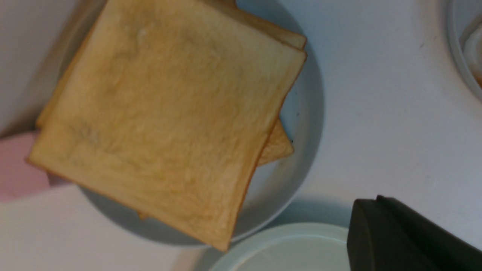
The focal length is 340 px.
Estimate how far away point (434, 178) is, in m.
0.25
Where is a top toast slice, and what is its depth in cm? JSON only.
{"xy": [170, 112], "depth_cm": 19.7}
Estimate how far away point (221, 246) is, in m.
0.19
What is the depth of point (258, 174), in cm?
24.2
